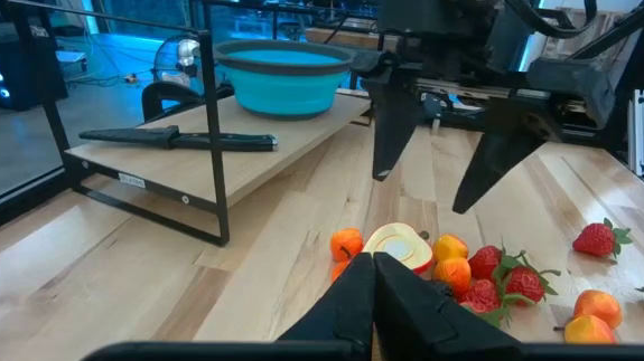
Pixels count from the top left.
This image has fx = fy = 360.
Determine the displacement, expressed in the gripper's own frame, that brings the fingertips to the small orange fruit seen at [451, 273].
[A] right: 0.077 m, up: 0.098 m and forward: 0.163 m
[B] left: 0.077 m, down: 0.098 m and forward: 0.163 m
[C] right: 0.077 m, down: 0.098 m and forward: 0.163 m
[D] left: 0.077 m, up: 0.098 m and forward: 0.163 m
C
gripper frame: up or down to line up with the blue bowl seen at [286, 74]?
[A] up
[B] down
A
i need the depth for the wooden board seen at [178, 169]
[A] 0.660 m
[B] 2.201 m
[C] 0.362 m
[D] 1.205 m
C
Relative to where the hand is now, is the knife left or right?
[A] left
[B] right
A
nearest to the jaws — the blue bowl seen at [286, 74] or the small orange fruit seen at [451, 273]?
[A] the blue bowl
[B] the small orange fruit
B
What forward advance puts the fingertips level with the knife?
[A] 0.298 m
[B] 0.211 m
A
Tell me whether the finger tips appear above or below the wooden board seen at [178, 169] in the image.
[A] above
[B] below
B
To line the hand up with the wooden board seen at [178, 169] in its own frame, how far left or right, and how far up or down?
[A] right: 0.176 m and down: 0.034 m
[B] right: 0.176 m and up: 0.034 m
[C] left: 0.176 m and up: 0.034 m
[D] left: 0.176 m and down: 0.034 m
D
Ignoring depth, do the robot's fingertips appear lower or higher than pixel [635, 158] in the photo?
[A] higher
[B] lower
B
